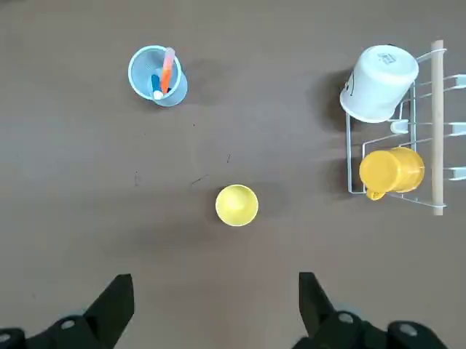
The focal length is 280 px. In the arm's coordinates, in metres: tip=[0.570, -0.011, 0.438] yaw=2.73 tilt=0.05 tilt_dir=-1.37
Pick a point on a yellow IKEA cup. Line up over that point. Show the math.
Yellow IKEA cup: pixel (394, 170)
Where the gripper would land: (235, 188)
Offset right in the picture ~ 0.239 m
Offset up in the picture ~ 0.040 m
Picture right, in the arm's axes = (cos(yaw), sin(yaw)) = (cos(2.73), sin(2.73)) = (-0.916, 0.400)
Picture up, in the arm's axes = (-sin(yaw), cos(yaw)) = (-0.400, -0.916)
Move = offset right * picture right + offset up * picture up = 0.239 * (-0.916, 0.400) + 0.040 * (-0.400, -0.916) = (-0.235, 0.059) m
New position = tip + move = (0.570, -0.011) + (-0.235, 0.059) = (0.335, 0.048) m
Length of the move = sqrt((-0.235)**2 + 0.059**2) = 0.242 m
Lined up already (within 0.02 m)? 0.242 >= 0.02, so no
